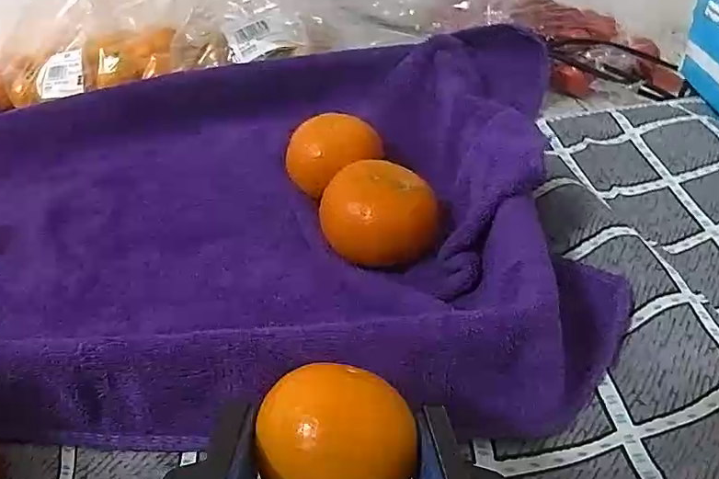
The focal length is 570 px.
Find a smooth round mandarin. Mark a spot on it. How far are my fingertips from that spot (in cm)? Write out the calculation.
Where the fingertips would meet: pixel (339, 435), depth ≈ 12.9 cm
Smooth round mandarin: pixel (337, 444), depth ≈ 9.8 cm
Forward = object depth - fingertip depth = 9.8 - 12.9 = -3.1 cm
Right of the fingertips ≈ -0.1 cm
Down from the fingertips ≈ -0.7 cm
Straight-line distance = √(forward² + right² + down²) = √((-3.1)² + (-0.1)² + (-0.7)²) = 3.2 cm
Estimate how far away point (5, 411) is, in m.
0.155
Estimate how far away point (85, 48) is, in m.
0.368
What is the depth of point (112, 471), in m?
0.157
